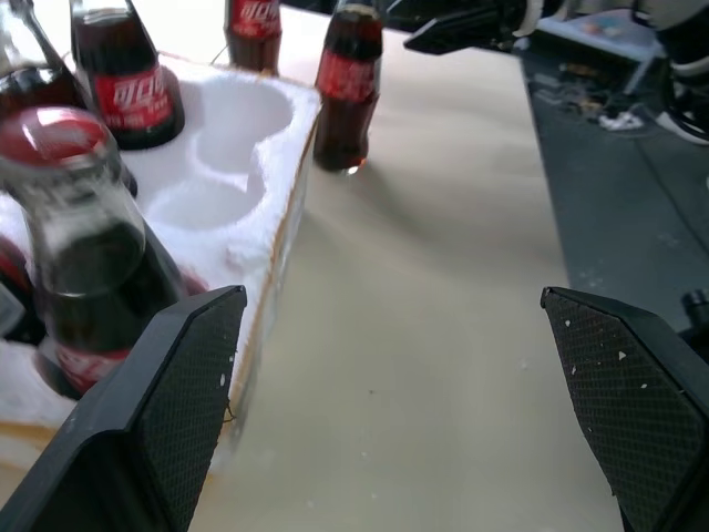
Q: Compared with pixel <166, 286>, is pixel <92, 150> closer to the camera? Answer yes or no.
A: yes
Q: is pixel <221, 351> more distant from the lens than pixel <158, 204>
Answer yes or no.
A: no
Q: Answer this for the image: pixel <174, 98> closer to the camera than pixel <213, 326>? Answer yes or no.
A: no
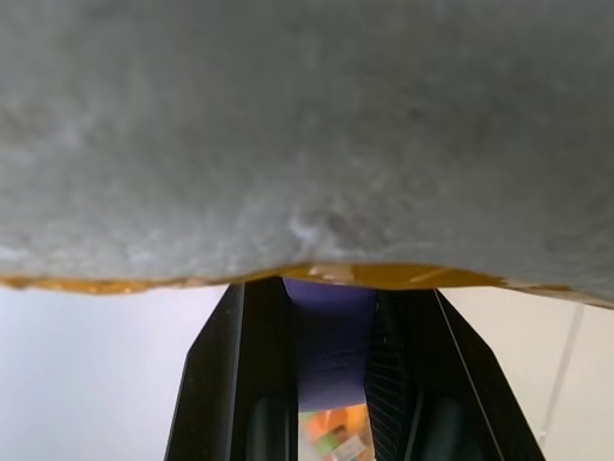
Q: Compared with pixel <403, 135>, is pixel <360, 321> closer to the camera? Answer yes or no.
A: no
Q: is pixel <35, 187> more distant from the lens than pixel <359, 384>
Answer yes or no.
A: no
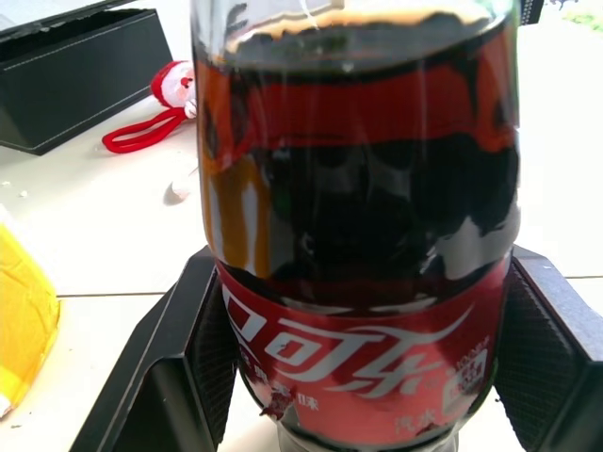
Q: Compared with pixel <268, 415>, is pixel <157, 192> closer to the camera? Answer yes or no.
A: no
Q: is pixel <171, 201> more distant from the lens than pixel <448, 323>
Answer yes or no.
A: yes
